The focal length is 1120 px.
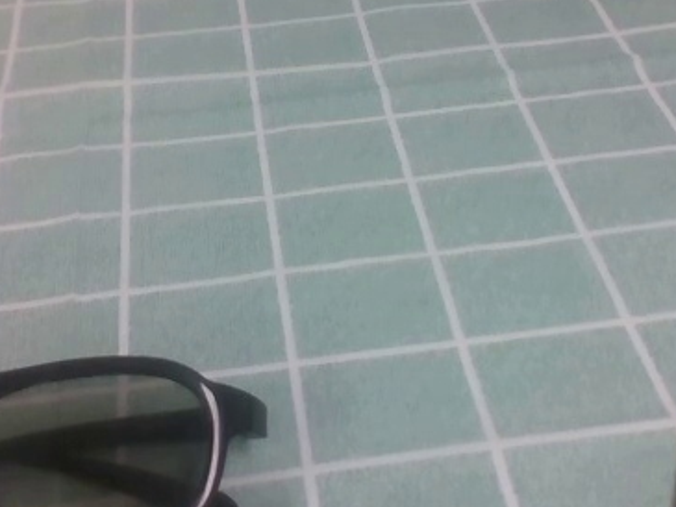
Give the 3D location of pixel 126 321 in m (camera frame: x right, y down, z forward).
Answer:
(-0.064, 0.021, 0.341)

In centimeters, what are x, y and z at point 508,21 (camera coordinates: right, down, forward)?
(7.1, -9.6, 46.9)

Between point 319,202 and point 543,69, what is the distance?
116 millimetres

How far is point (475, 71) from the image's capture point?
0.441 meters

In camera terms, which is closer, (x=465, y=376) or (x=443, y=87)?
(x=465, y=376)

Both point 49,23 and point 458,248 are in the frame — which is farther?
point 49,23

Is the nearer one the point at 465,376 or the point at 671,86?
the point at 465,376

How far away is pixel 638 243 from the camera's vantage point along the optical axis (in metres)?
0.355

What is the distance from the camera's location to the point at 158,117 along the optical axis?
1.407 feet

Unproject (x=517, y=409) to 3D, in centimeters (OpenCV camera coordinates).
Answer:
(4.9, 4.2, 30.3)

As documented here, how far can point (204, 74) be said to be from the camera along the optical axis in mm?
451

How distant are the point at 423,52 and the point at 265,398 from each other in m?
0.194

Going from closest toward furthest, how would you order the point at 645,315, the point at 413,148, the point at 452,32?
the point at 645,315 < the point at 413,148 < the point at 452,32

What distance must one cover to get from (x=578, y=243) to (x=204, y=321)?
4.74 inches

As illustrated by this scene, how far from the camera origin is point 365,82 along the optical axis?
1.439 ft

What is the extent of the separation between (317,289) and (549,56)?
160 mm

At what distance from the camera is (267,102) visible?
1.419 feet

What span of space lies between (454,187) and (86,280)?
126 mm

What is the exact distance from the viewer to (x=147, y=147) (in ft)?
1.354

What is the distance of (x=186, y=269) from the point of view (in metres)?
0.358

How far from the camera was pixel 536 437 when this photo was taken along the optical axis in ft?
0.969

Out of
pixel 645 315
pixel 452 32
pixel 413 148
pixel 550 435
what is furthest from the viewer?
pixel 452 32
